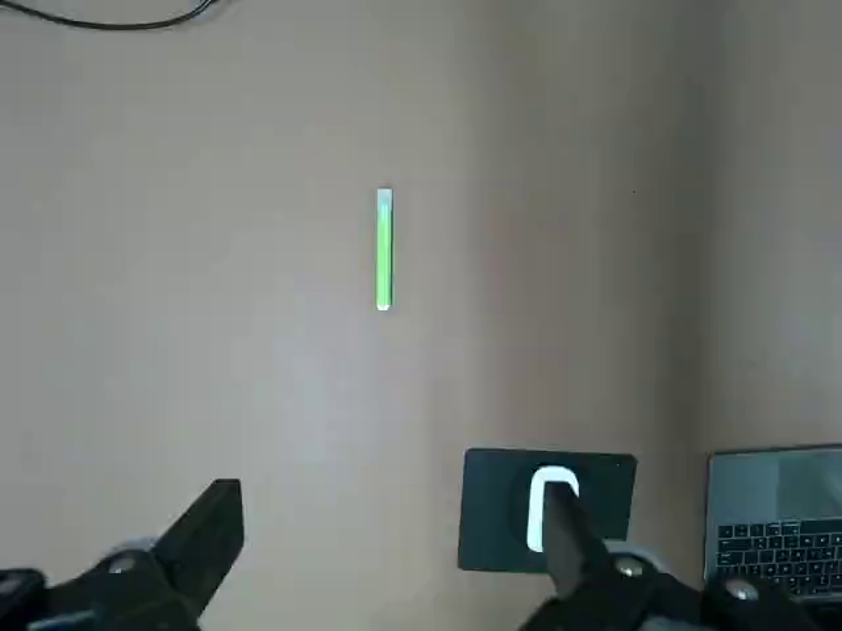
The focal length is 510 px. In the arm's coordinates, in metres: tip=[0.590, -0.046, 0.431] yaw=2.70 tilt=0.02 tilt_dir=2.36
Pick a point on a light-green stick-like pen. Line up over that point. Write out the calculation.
Light-green stick-like pen: at (384, 193)
Spot straight below the gripper: (413, 316)
Gap right in the picture ≈ -0.031 m
Gap up in the picture ≈ 0.137 m
Picture right, in the arm's axes = (cos(yaw), sin(yaw)) = (cos(2.70), sin(2.70)) = (-0.904, 0.427)
Picture up, in the arm's axes = (-sin(yaw), cos(yaw)) = (-0.427, -0.904)
Move = gap right × picture right + gap up × picture up = -0.031 × (-0.904, 0.427) + 0.137 × (-0.427, -0.904) = (-0.030, -0.137) m
Target = tip + move = (0.590, -0.046) + (-0.030, -0.137) = (0.560, -0.183) m
Distance to move = √((-0.030)² + (-0.137)²) = 0.140 m
Lined up already (within 0.02 m)? 0.140 ≥ 0.02, so no
